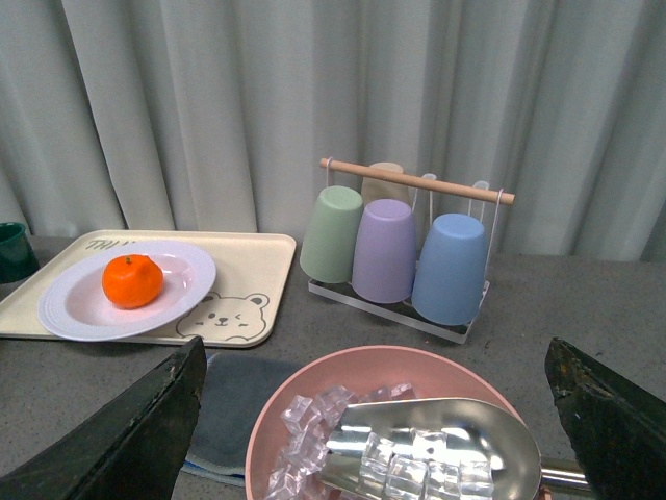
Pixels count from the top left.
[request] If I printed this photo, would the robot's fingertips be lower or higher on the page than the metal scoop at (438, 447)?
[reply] higher
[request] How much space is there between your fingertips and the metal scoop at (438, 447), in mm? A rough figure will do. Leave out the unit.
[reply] 234
